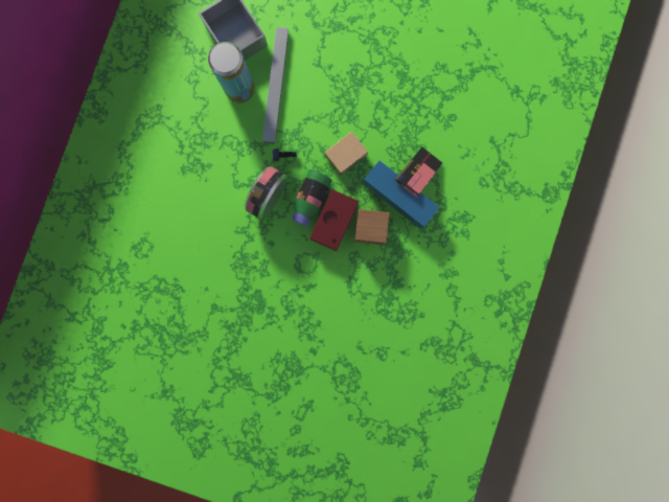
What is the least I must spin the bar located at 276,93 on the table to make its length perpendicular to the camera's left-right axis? 4 deg
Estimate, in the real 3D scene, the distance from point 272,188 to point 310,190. 7.2 centimeters
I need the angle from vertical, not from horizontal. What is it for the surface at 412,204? 90 deg
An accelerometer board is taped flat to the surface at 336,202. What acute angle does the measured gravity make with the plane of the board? 90 deg
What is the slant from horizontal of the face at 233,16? 1 deg
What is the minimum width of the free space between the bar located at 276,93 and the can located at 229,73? 2.6 centimeters
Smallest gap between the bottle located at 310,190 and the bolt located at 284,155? 3.4 centimeters
